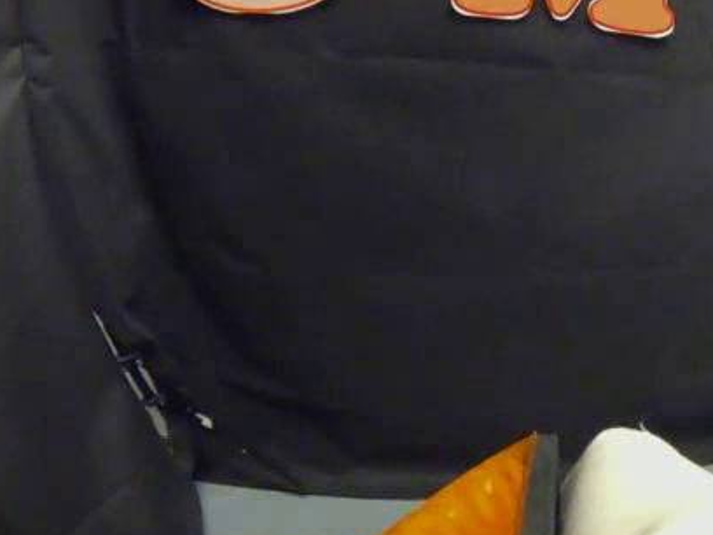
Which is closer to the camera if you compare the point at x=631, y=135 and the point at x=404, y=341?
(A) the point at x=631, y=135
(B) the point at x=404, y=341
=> (A)
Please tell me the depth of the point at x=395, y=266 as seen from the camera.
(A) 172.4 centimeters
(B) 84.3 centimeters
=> (B)
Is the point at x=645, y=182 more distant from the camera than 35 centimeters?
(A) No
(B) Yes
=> (B)
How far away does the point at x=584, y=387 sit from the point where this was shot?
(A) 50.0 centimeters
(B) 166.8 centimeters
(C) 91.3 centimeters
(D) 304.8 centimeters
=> (C)
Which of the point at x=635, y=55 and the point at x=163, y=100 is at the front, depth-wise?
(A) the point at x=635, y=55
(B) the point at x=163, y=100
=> (A)
